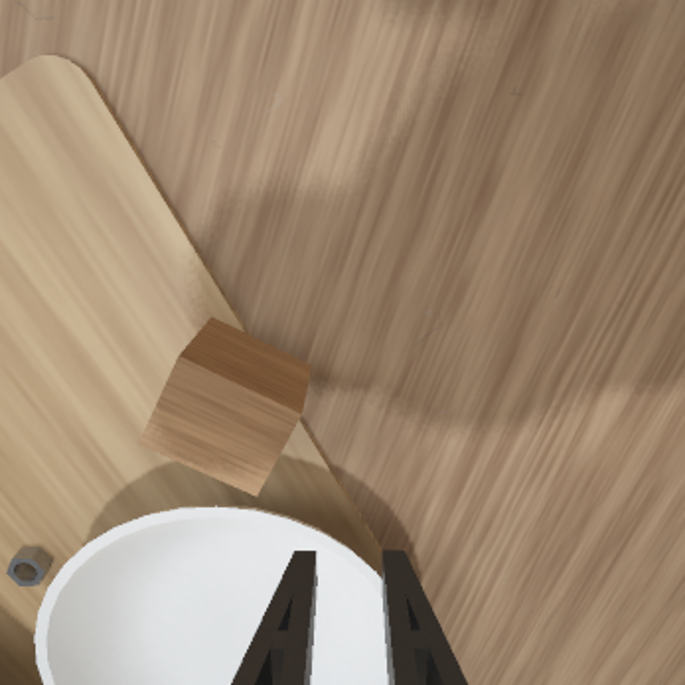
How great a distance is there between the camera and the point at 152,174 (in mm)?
135

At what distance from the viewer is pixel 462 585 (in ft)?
0.56

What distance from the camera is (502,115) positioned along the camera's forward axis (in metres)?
0.13

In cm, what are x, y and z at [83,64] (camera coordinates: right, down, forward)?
(-5.7, -6.2, 12.7)

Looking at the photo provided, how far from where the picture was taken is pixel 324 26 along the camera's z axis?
0.406 feet

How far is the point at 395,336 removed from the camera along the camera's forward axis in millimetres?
146

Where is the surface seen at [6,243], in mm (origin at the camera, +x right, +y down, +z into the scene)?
(-80, -24, 138)

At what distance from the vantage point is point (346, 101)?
5.06 inches

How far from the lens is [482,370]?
149 millimetres

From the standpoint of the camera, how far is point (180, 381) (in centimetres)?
11.7
